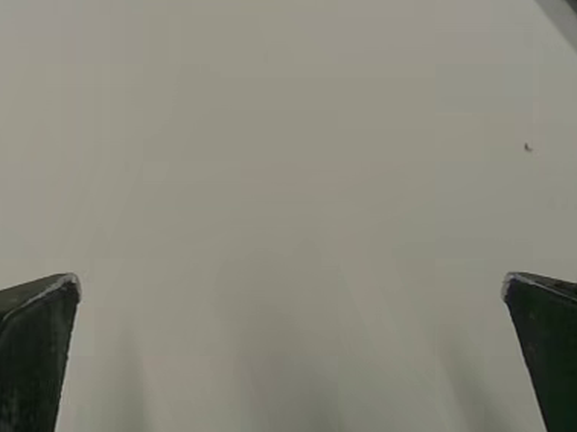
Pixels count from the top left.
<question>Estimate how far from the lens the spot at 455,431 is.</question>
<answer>Its depth is about 136 mm.</answer>
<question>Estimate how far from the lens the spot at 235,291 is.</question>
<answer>Its depth is about 149 mm.</answer>
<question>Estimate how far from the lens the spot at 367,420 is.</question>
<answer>Its depth is about 135 mm.</answer>
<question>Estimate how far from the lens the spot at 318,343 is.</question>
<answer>Its depth is about 144 mm.</answer>
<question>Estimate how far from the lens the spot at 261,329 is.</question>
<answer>Its depth is about 144 mm.</answer>
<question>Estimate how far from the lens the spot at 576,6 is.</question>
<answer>Its depth is about 243 mm.</answer>
